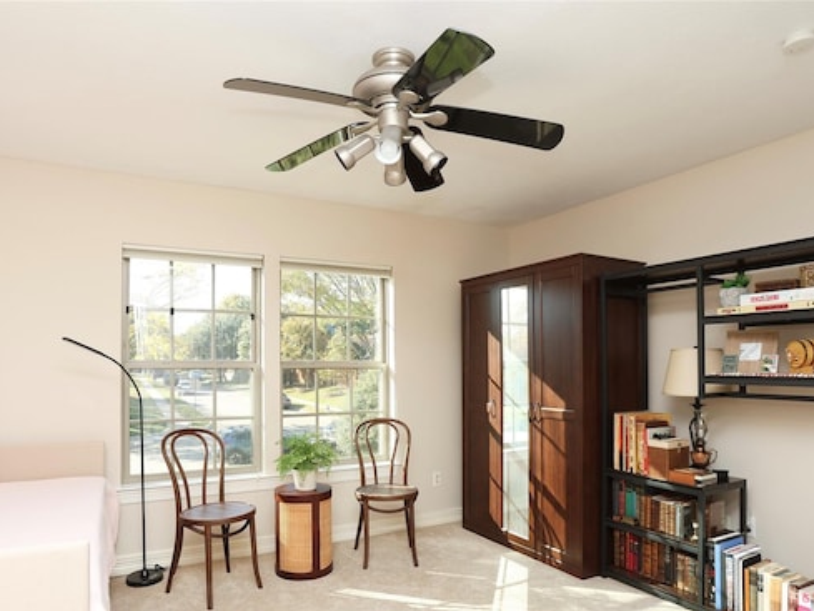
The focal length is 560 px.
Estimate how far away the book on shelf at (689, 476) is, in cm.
306.2
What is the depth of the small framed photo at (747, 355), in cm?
291.2
